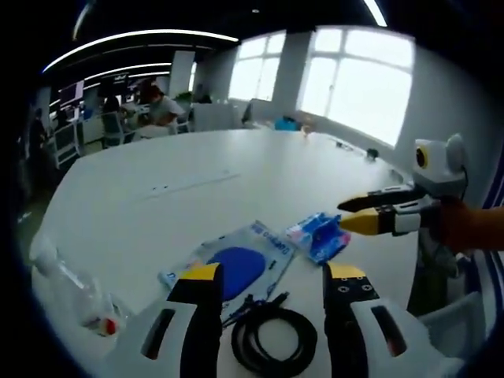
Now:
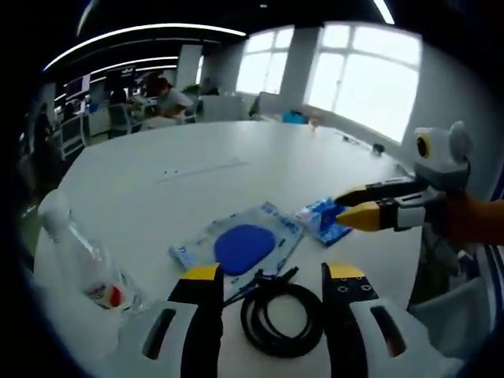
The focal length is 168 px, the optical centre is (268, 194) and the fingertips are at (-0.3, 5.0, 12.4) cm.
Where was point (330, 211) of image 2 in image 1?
[323, 228]
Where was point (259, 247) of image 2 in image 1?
[249, 270]
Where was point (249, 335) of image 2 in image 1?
[240, 357]
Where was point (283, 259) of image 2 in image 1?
[273, 283]
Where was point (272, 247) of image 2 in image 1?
[262, 270]
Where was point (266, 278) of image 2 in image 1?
[256, 303]
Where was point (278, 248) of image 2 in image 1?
[268, 271]
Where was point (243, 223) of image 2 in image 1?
[232, 245]
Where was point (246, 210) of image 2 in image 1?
[236, 230]
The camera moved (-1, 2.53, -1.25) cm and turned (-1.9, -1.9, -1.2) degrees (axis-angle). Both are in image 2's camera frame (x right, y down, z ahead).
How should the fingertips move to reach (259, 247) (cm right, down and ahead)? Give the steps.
Same point in image 1: (249, 270)
Lens distortion: too large to triangulate
Depth: about 25.3 cm
Right of the camera: about -1.4 cm
Down from the camera: about 8.3 cm
From the fingertips = (right, down, depth) - fingertips = (-1.4, 8.3, 25.3) - (-0.3, 5.0, 12.4) = (-1.1, 3.3, 12.9) cm
Between the fingers? no
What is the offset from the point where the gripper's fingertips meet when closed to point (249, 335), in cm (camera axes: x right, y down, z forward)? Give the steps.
Same point in image 1: (240, 357)
Lens distortion: too large to triangulate
Depth: about 14.1 cm
Right of the camera: about -2.2 cm
Down from the camera: about 16.1 cm
From the fingertips = (right, down, depth) - fingertips = (-2.2, 16.1, 14.1) - (-0.3, 5.0, 12.4) = (-1.9, 11.1, 1.7) cm
Between the fingers? no
